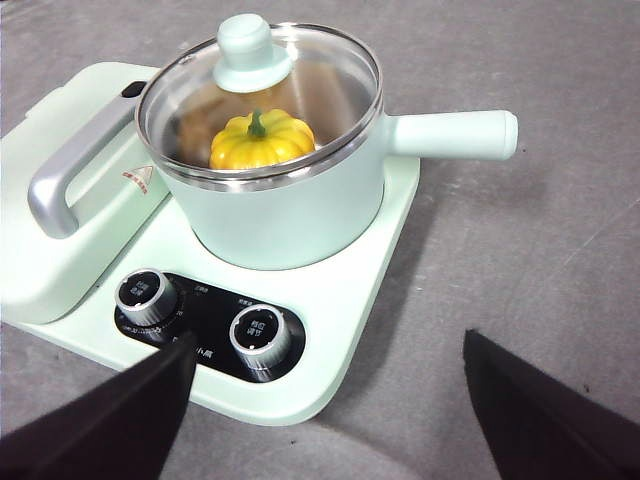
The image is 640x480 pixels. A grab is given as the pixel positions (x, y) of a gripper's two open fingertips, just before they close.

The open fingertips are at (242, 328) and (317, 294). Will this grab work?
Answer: No

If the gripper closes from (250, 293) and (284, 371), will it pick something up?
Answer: No

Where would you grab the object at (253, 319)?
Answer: [[258, 386], [266, 303]]

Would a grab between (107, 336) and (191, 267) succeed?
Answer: No

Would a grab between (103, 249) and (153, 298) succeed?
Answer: No

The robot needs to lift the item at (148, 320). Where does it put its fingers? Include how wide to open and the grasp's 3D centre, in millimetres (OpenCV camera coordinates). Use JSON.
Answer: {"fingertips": [[126, 267], [156, 351]], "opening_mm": 75, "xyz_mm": [-122, 44, 296]}

